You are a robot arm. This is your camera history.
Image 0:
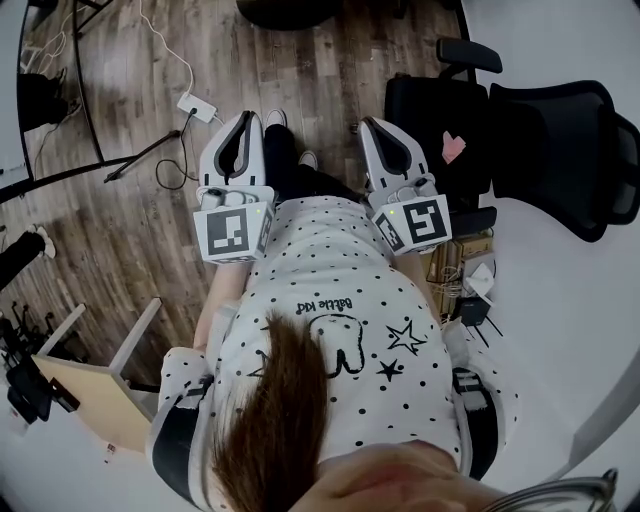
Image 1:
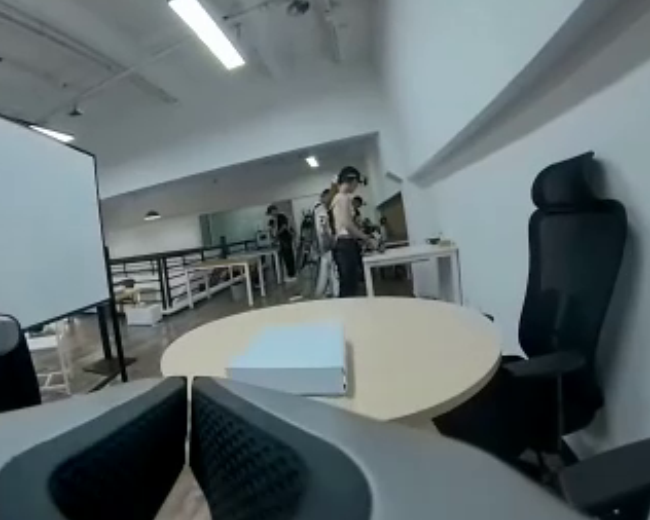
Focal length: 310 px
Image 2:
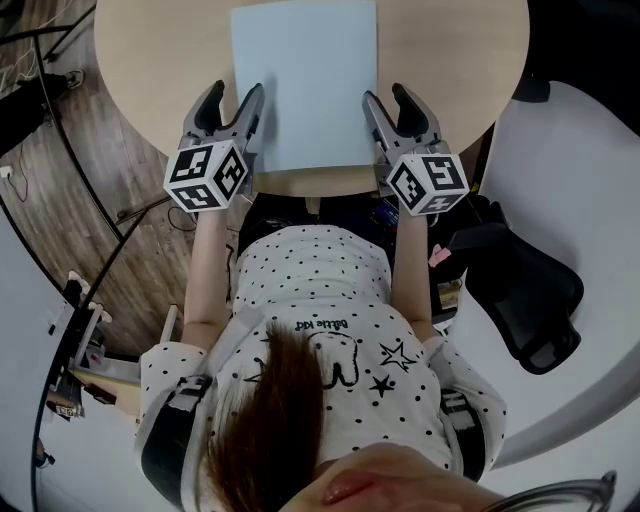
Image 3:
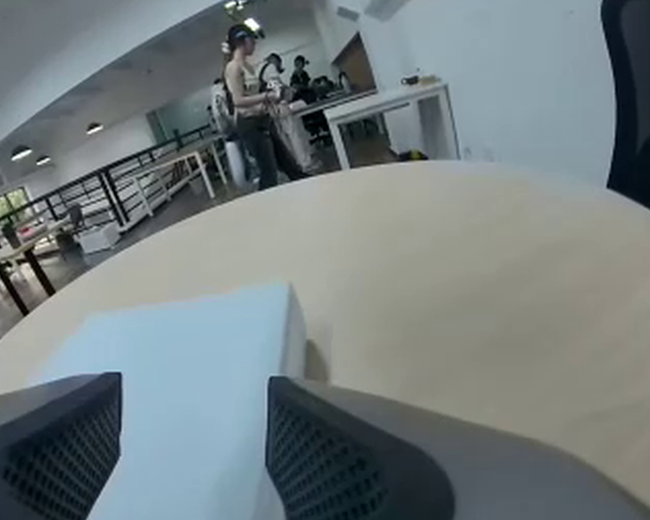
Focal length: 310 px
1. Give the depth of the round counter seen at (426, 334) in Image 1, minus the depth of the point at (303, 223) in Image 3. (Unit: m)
0.38 m
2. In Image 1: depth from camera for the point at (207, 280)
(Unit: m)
5.38 m
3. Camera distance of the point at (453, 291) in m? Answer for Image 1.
3.00 m
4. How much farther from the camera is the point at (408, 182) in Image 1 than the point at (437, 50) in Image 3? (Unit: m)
1.97 m
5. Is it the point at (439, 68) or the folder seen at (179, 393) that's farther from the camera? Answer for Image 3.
the point at (439, 68)
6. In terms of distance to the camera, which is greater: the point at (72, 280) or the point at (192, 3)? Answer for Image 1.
the point at (192, 3)
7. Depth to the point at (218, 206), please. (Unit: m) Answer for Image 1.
5.44 m
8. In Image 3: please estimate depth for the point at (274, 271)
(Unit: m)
0.43 m
